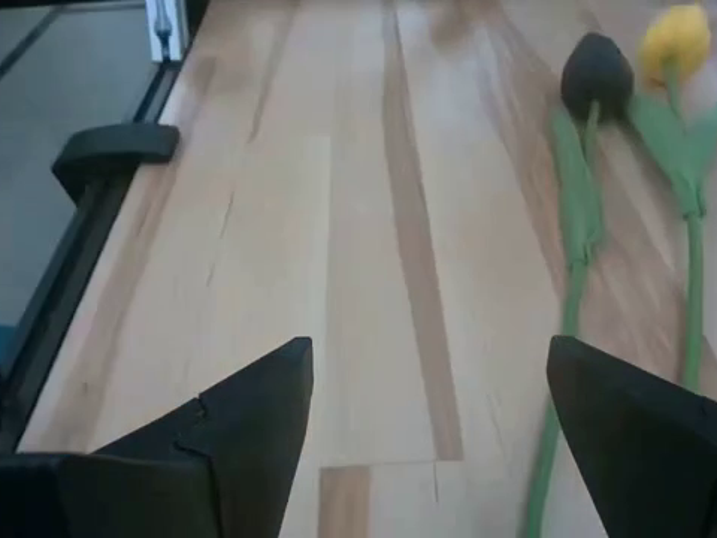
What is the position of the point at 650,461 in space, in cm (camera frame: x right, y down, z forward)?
(4.4, 2.9, 6.9)

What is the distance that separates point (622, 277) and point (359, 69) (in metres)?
0.199

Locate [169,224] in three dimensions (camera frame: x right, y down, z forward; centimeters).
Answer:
(-8.4, -2.0, 22.1)

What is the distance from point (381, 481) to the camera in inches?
5.58

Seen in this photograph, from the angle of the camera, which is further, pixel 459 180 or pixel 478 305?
pixel 459 180

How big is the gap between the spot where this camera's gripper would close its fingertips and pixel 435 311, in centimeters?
7.1

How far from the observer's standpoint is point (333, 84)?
11.33 inches

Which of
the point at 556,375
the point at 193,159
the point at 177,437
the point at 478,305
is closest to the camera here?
the point at 177,437

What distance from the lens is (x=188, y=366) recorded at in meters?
0.173

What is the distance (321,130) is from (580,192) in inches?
5.25

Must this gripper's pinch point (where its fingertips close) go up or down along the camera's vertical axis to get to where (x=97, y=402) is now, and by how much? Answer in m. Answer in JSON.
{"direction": "down", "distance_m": 0.026}

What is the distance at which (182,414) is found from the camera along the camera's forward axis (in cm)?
7.0

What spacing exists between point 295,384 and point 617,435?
0.186ft

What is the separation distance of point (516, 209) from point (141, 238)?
0.165 m

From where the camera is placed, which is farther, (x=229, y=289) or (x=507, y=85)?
(x=507, y=85)

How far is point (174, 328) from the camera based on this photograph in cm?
18.5

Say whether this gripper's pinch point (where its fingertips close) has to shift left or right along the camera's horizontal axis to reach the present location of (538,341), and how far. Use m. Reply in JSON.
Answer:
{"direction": "right", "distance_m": 0.047}

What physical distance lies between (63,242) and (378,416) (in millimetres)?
163

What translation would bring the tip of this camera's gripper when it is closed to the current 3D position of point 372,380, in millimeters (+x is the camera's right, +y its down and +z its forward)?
(-12, 19, 55)

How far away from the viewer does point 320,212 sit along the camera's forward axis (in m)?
0.218

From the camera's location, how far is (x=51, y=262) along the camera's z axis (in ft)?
0.699

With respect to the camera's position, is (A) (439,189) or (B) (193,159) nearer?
(A) (439,189)

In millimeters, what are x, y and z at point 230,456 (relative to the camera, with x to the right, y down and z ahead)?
(-17, 25, 65)

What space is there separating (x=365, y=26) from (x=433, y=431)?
286 mm

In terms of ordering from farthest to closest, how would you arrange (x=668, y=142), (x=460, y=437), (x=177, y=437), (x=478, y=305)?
(x=668, y=142) → (x=478, y=305) → (x=460, y=437) → (x=177, y=437)

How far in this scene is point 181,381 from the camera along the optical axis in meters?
0.170

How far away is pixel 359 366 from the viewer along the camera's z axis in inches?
6.57
